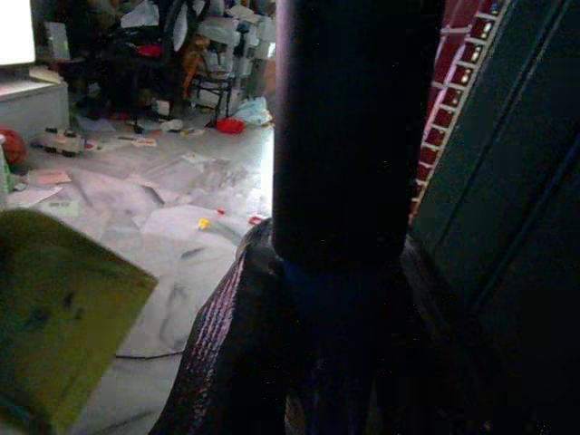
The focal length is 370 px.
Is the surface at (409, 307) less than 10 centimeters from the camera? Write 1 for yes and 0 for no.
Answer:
1
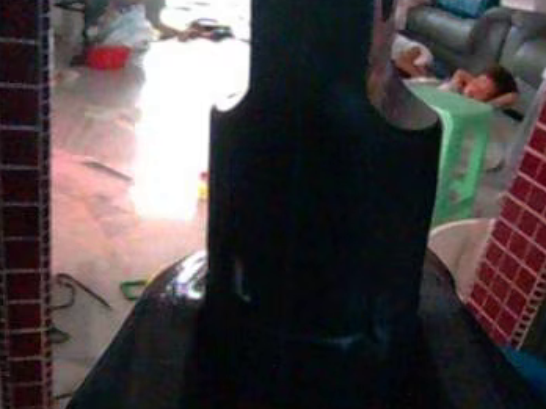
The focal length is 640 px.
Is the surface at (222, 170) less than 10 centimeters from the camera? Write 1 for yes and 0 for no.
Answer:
1
